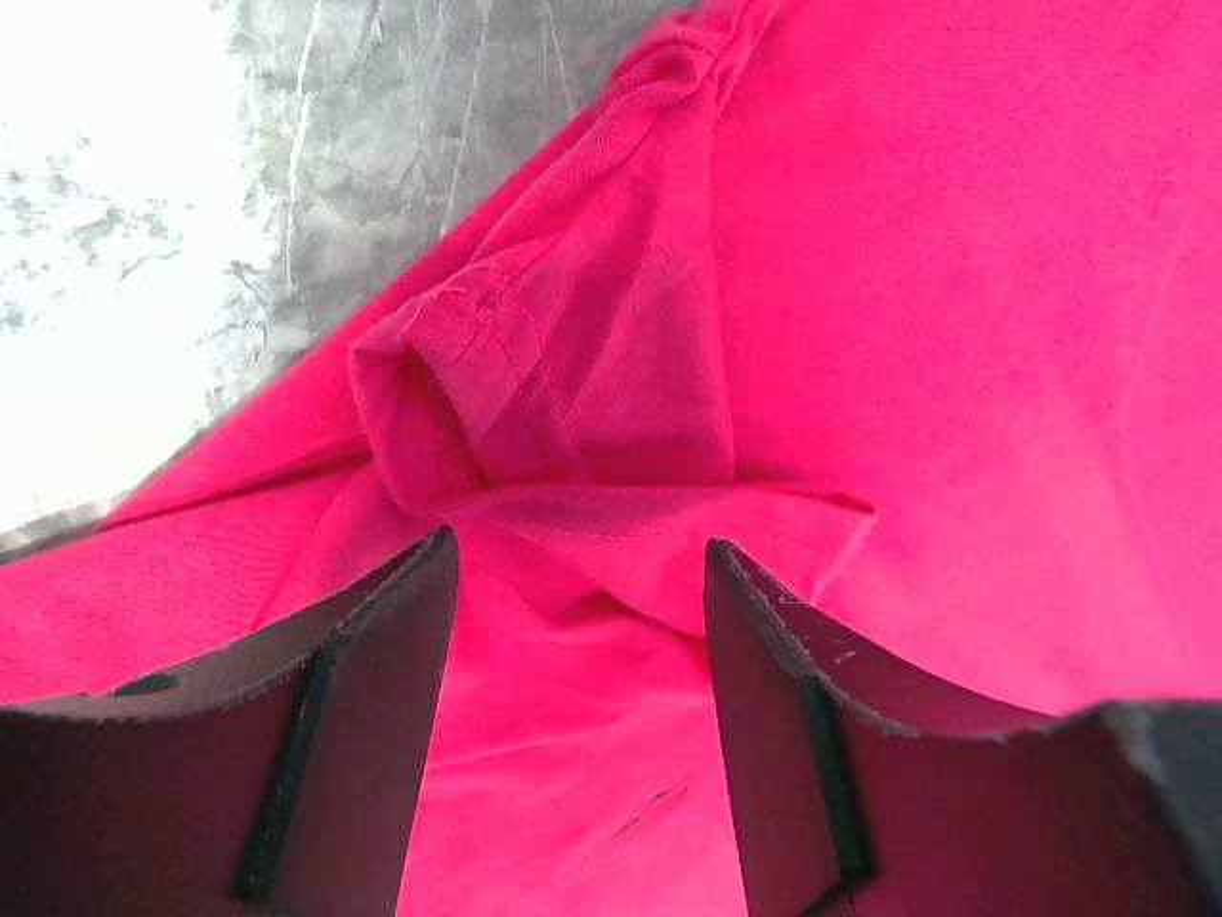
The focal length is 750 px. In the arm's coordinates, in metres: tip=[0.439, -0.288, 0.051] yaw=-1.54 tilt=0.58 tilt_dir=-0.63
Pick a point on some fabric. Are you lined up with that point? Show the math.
Fabric: pixel (846, 300)
Going straight down, the gripper lands at: (549, 507)
Offset right in the picture ≈ 0.079 m
Offset up in the picture ≈ 0.038 m
Picture right, in the arm's axes = (cos(yaw), sin(yaw)) = (cos(-1.54), sin(-1.54)) = (0.031, -1.000)
Picture up, in the arm's axes = (-sin(yaw), cos(yaw)) = (1.000, 0.031)
Move = offset right × picture right + offset up × picture up = 0.079 × (0.031, -1.000) + 0.038 × (1.000, 0.031) = (0.040, -0.078) m
Goal = tip + move = (0.439, -0.288) + (0.040, -0.078) = (0.479, -0.366) m
Distance to move = √(0.040² + (-0.078)²) = 0.088 m
Lined up (within 0.02 m)? 0.088 ≥ 0.02, so no
